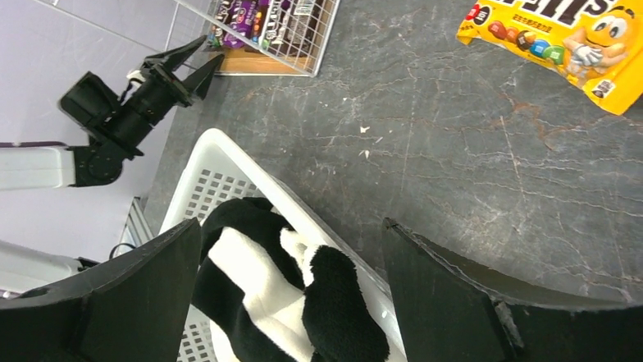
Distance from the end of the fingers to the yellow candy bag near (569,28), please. About 20.0 centimetres straight-line.
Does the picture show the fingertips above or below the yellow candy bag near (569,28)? The fingertips appear below the yellow candy bag near (569,28) in the picture.
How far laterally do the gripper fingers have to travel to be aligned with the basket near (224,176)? Maybe 7.4 centimetres left.
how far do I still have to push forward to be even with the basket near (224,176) I'd say 17.0 centimetres.
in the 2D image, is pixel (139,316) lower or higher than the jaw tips In the 2D image, pixel (139,316) appears lower than the jaw tips.
